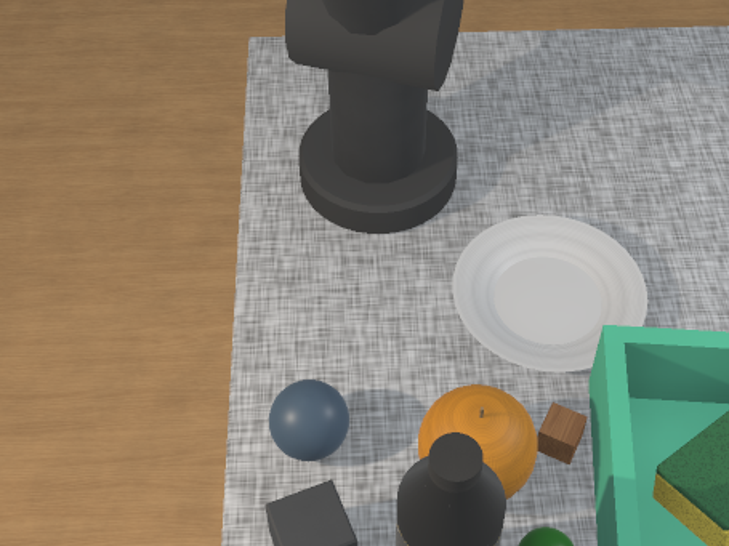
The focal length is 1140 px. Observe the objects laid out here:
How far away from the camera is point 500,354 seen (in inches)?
33.68

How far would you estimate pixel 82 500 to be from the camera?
149.9 cm

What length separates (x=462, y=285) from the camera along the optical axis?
2.944ft

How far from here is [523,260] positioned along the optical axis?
92.7 cm

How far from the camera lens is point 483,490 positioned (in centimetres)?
64.8

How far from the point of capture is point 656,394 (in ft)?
2.76

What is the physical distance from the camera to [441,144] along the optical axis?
965 mm

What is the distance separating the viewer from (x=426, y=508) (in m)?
0.65

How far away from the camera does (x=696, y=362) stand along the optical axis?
80.5 cm
